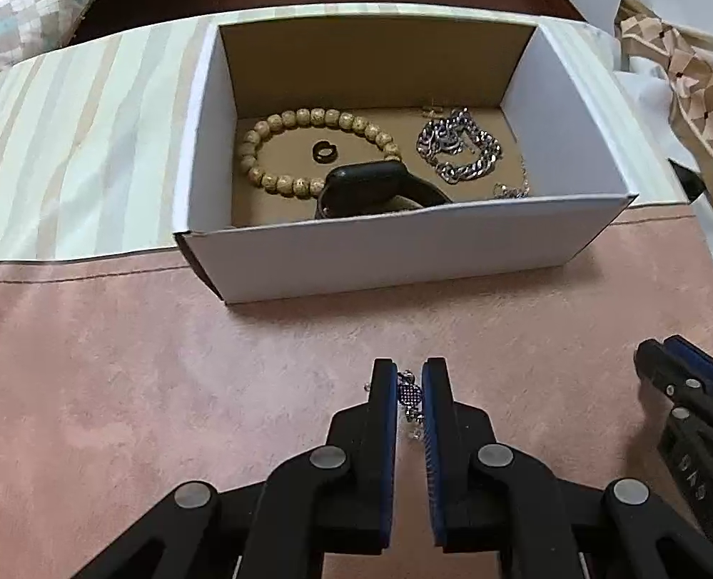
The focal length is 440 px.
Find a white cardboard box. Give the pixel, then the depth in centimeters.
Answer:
[403, 258], 17.4 centimeters

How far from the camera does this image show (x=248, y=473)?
17.1 centimetres

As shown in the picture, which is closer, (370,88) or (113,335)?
(113,335)

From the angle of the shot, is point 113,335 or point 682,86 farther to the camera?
point 682,86

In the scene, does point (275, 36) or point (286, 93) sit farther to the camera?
point (286, 93)

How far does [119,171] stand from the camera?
222 millimetres

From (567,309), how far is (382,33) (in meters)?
0.171

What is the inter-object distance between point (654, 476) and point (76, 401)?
0.944 feet

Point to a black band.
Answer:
(382, 193)

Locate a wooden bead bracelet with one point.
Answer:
[289, 150]

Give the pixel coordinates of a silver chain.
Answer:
(460,154)

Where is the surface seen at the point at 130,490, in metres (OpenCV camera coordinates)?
(-0.103, 0.091, 0.164)

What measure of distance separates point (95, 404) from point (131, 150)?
145mm

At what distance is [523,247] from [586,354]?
6.8 cm

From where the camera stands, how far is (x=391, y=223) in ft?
0.477

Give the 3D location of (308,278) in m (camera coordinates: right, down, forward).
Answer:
(-0.020, -0.005, 0.180)

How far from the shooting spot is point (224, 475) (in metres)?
0.170

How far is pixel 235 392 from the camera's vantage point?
184mm

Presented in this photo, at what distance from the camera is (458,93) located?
0.239 meters

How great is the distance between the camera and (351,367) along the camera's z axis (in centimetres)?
19.1

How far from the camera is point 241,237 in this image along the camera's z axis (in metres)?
0.141

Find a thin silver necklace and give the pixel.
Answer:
(408,400)
